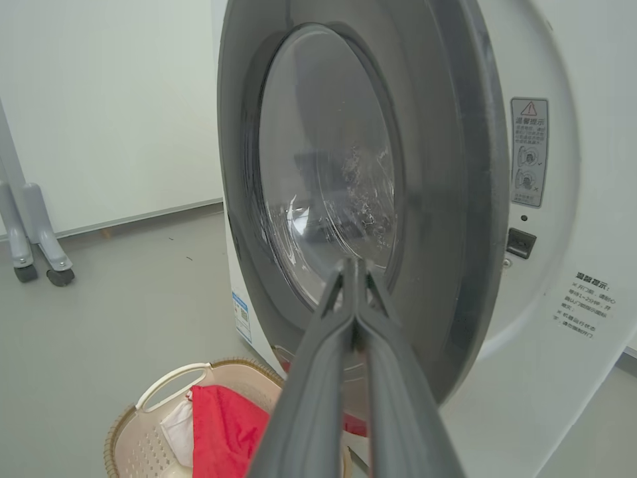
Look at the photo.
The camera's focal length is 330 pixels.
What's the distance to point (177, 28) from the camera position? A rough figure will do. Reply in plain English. The distance from the camera to point (177, 28) is 1124 millimetres.
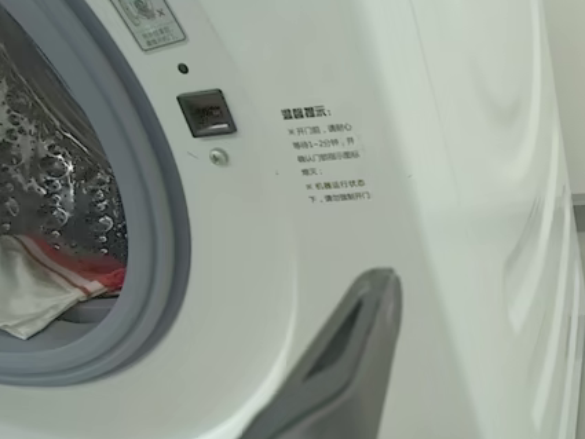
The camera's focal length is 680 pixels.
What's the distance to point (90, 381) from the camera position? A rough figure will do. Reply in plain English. The distance from the camera to point (90, 381) is 489 millimetres.
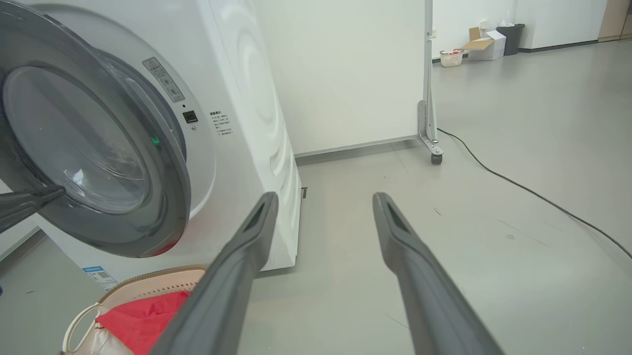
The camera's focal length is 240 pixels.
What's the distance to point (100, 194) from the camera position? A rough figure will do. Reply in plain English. The distance from the camera to point (100, 194) is 546 millimetres.
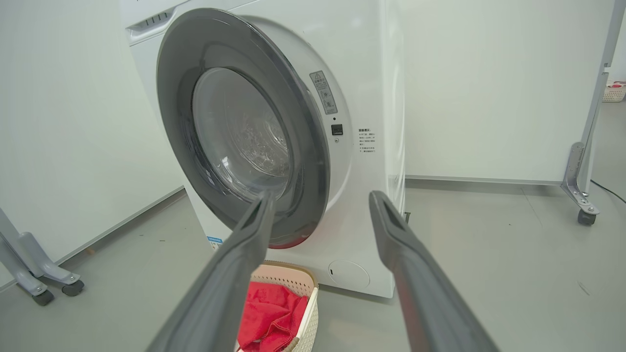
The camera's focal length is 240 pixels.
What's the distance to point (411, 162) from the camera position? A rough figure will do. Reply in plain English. The distance from the camera to point (411, 162) is 1076 millimetres.
